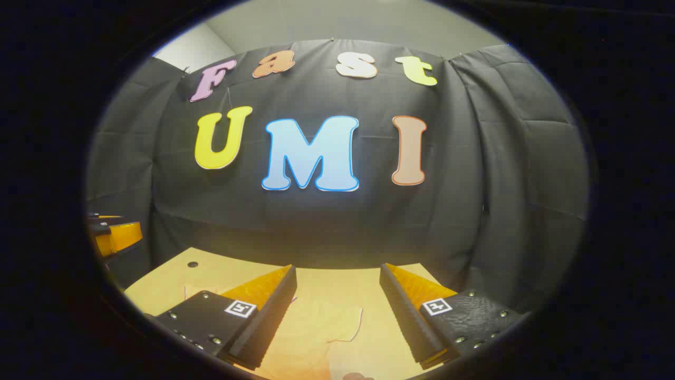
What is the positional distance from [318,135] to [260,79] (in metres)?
0.517

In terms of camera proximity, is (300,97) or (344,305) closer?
(344,305)

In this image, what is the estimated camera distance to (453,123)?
0.565m

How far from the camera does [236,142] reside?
0.609 meters

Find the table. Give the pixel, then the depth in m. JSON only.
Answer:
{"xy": [211, 272], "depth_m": 0.452}

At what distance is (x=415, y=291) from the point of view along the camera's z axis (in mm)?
86

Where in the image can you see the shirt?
(327, 324)

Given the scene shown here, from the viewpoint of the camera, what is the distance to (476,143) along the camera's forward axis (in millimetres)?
559

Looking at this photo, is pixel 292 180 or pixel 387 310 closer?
pixel 387 310

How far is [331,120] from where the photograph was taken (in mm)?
585

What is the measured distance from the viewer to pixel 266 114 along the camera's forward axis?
60.0 cm

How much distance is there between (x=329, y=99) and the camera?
23.30 inches

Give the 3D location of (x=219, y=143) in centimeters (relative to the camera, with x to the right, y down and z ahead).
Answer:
(-55.5, -27.0, 61.5)

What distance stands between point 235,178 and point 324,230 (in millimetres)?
432

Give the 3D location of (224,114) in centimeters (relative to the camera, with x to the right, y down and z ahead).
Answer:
(-56.4, -44.6, 60.6)

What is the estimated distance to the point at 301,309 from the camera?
371 mm

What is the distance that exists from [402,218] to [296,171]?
44.8 centimetres

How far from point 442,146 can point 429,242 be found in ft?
1.504
